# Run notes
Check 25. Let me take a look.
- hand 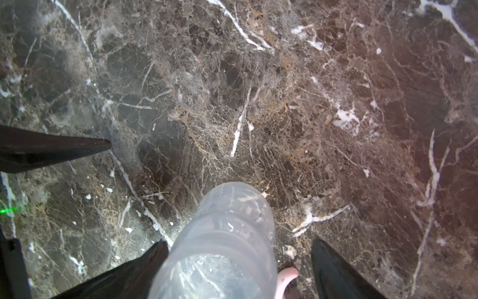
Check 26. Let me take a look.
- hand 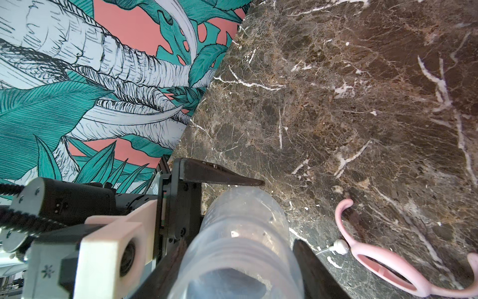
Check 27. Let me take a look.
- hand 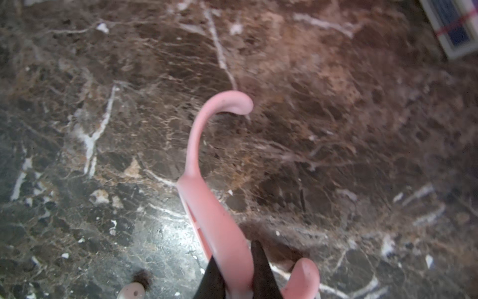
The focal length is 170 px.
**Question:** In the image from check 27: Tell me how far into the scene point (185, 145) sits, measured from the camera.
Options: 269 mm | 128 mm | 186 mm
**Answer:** 128 mm

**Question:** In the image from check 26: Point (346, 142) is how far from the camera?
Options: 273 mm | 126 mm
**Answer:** 273 mm

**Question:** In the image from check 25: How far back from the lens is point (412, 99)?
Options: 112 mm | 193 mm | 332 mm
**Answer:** 193 mm

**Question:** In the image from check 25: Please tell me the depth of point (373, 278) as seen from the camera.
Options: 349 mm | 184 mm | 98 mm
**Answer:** 184 mm

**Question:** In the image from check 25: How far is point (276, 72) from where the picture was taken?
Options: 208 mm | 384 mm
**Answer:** 208 mm

